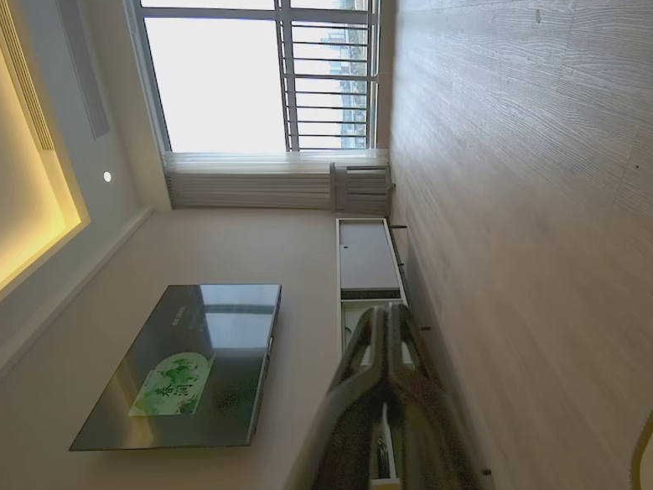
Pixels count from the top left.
how far away is the spot at column 21, row 100 from the camera in this shot
Measure in m. Round it.

Roughly 3.1 m

how far away is the spot at column 251, row 269 from the camera in this shot
Measure in m. Round it.

Roughly 3.1 m

how far away is the spot at column 169, row 325 from the camera in this shot
Measure in m. Round it.

Roughly 2.5 m

how far away is the spot at column 171, row 313 from the camera in this shot
Measure in m. Round it.

Roughly 2.6 m

how far away is the spot at column 603, row 376 from the camera in this shot
Measure in m. Round it.

Roughly 0.7 m

how far away is the spot at column 331, row 33 from the camera in this shot
Measure in m. Round it.

Roughly 3.7 m

Find the depth of the spot at column 272, row 254. Measure in m. Round it.

Roughly 3.3 m

Roughly how far is the spot at column 603, row 376 from the spot at column 272, row 254 in the actual scene? Measure in m. Round it.

Roughly 2.7 m

